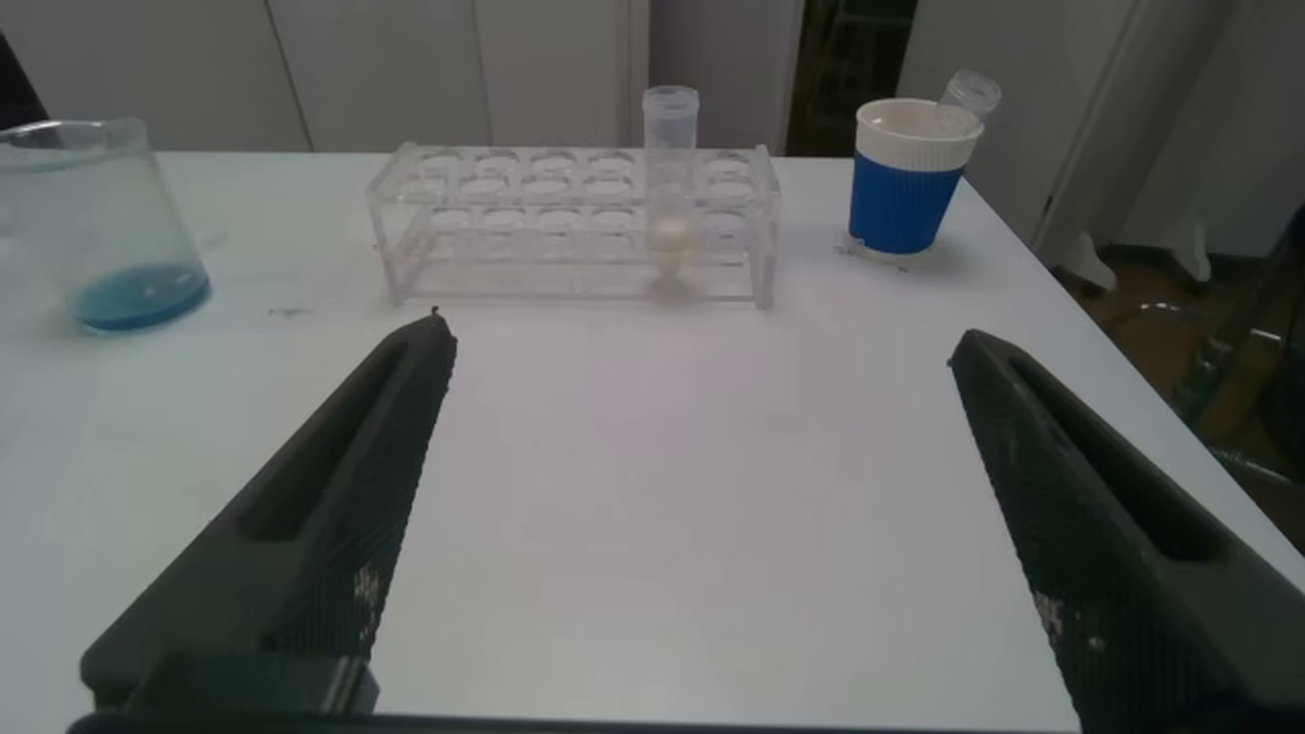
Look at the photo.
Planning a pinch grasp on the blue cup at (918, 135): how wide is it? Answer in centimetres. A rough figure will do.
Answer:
Approximately 6 cm.
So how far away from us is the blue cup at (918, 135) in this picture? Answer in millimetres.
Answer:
Approximately 435 mm.
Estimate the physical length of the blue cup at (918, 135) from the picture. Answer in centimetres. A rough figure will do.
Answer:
Approximately 10 cm.
